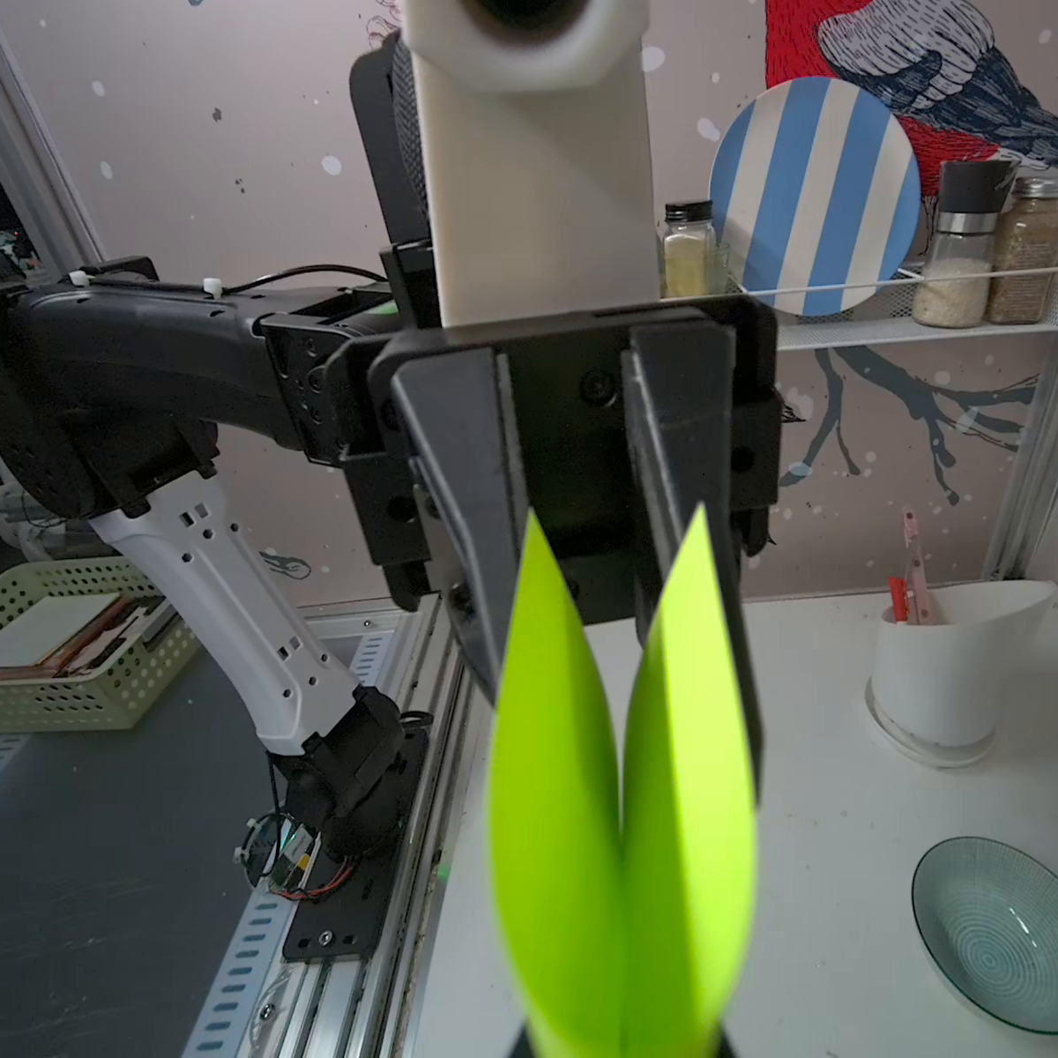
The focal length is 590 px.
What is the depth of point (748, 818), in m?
0.06
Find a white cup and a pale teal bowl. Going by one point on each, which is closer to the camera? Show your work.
White cup: pixel (941, 666), depth ~ 49.4 cm
Pale teal bowl: pixel (1011, 938), depth ~ 41.5 cm
Compare the depths: 41.5 < 49.4
Answer: pale teal bowl
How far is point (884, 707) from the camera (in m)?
0.57
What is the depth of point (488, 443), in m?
0.11
